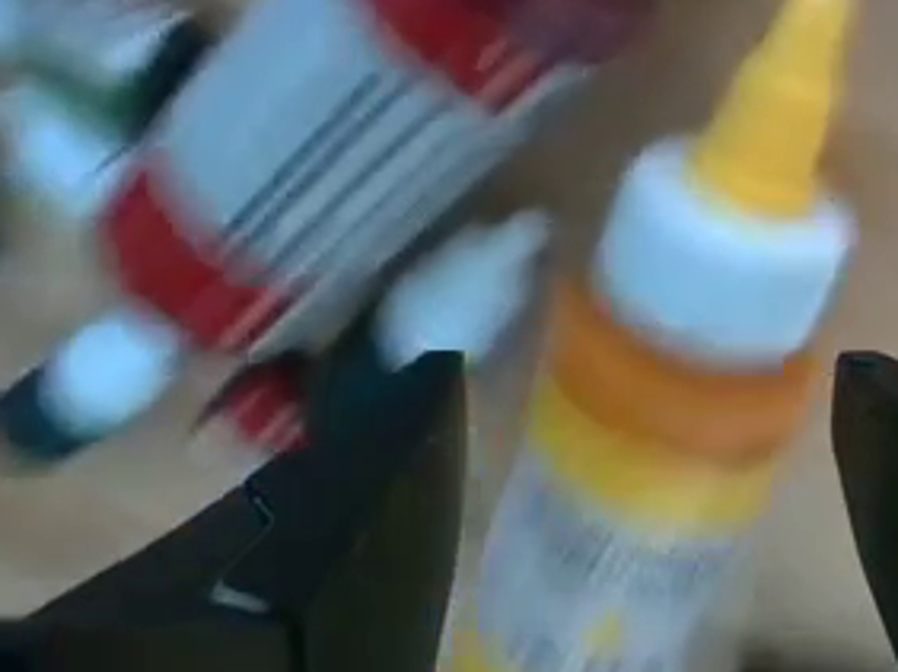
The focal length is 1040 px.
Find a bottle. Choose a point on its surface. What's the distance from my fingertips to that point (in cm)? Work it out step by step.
Where the fingertips would meet: at (676, 415), depth: about 10.9 cm
Bottle: at (667, 409), depth: about 11.4 cm
Forward = object depth - fingertip depth = 11.4 - 10.9 = 0.5 cm
Right of the fingertips: about 0.0 cm
Down from the fingertips: about 0.0 cm
Distance = sqrt(forward^2 + right^2 + down^2) = sqrt(0.5^2 + 0.0^2 + 0.0^2) = 0.5 cm
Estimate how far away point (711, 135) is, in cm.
11.0
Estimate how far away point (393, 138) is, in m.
0.118
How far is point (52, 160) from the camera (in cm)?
15.6
